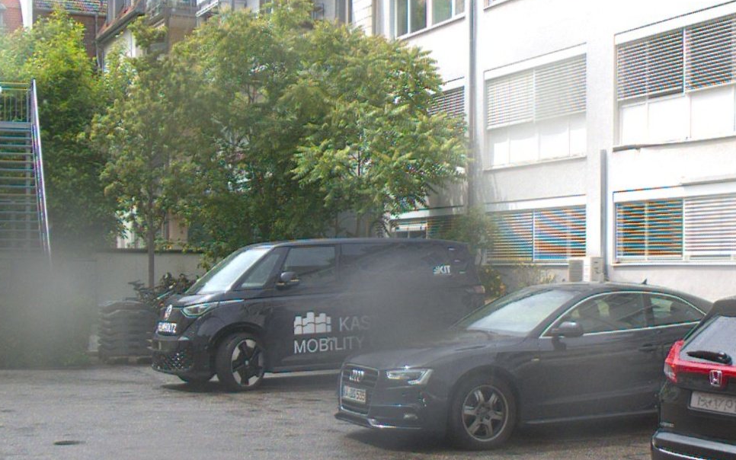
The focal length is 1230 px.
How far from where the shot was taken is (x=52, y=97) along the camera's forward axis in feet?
107

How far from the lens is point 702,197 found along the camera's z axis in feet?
75.9

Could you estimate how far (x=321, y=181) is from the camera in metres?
26.7

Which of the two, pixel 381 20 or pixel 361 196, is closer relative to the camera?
pixel 361 196

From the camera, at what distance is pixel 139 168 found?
2699cm

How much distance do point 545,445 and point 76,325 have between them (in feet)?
34.2

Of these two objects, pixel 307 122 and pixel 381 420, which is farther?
pixel 307 122

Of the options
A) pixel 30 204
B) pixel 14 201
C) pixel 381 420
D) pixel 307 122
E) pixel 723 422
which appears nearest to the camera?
pixel 723 422

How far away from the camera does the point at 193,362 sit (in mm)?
15560

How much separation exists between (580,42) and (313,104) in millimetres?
6101

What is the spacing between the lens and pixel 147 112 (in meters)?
27.6

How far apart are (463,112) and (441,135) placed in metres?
3.07

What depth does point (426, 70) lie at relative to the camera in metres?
29.1

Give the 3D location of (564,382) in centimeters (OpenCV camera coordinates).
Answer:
(175, 130, 1093)

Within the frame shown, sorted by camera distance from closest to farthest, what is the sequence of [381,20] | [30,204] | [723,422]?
[723,422], [30,204], [381,20]

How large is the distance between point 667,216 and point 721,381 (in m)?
20.6

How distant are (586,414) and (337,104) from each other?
59.2 feet

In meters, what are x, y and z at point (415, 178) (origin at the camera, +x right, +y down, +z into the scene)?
(1.22, -1.27, 31.83)

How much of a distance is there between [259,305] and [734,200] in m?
10.4

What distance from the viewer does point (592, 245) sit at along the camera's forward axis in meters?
26.0

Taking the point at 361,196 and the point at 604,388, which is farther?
the point at 361,196

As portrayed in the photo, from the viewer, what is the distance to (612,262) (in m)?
25.4

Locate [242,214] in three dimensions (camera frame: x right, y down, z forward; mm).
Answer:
(-2934, -342, 28911)
